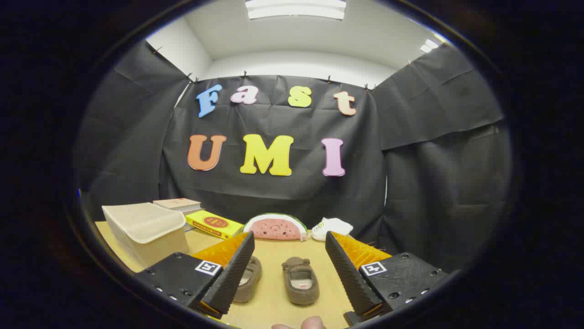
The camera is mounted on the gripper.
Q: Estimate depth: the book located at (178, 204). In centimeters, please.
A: 57.1cm
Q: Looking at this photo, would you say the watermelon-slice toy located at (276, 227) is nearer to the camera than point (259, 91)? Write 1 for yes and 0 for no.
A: 1
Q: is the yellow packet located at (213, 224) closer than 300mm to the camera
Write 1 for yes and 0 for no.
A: 0
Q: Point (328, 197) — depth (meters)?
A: 0.977m
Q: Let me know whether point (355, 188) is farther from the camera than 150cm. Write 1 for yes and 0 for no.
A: 0
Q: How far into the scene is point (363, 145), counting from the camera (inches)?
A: 40.3in
